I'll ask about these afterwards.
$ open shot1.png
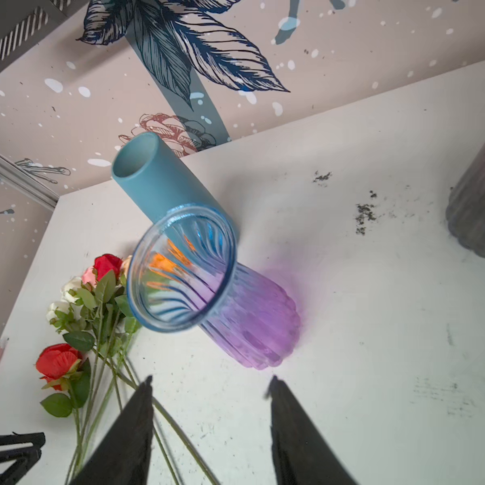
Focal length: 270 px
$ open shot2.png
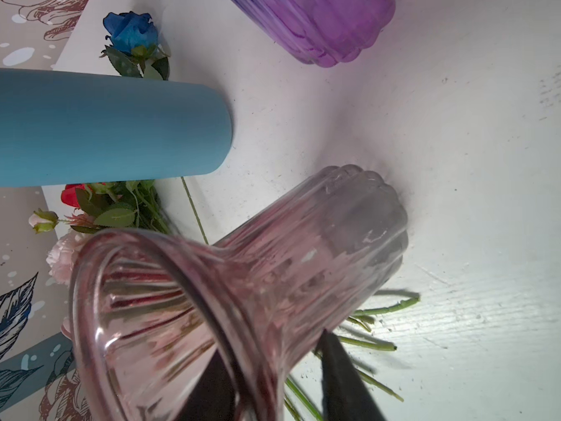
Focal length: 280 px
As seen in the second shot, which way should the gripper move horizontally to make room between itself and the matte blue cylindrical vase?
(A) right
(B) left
(A)
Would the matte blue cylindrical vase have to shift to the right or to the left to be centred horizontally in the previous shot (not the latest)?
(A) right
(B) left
(A)
